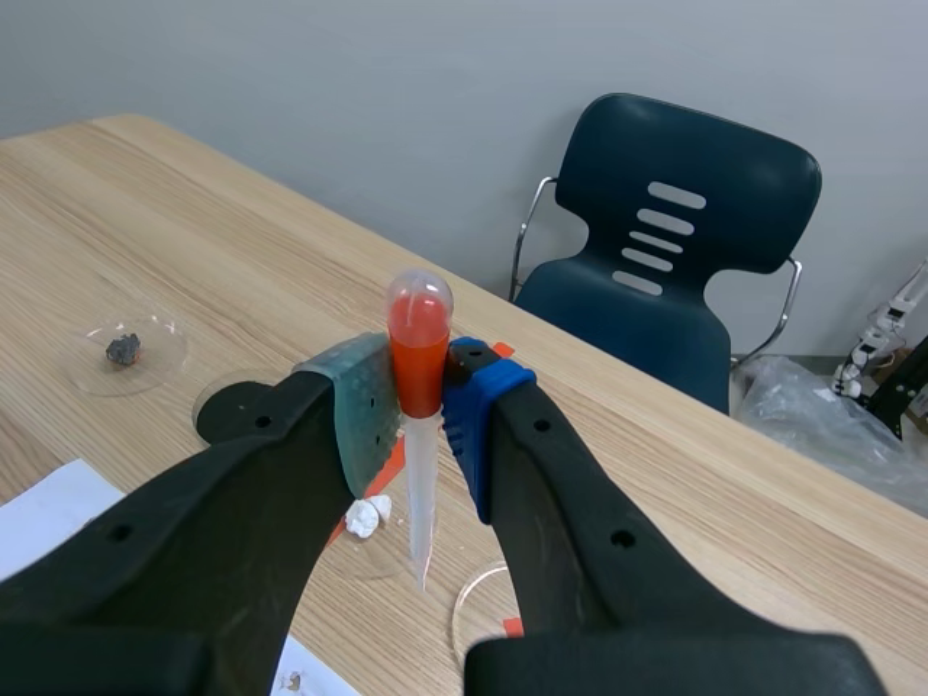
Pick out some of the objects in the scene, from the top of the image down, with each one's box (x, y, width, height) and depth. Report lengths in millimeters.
- dark blue chair: [510, 94, 311, 319]; 1071 mm
- clear petri dish: [62, 313, 125, 83]; 485 mm
- orange plastic strip: [326, 342, 189, 203]; 446 mm
- clear plastic bag: [734, 357, 194, 161]; 1571 mm
- clear petri dish: [191, 368, 98, 77]; 457 mm
- black round disc: [196, 381, 75, 64]; 456 mm
- white paper sheet: [0, 460, 358, 236]; 374 mm
- clear petri dish: [319, 470, 93, 110]; 391 mm
- clear petri dish: [450, 560, 71, 111]; 377 mm

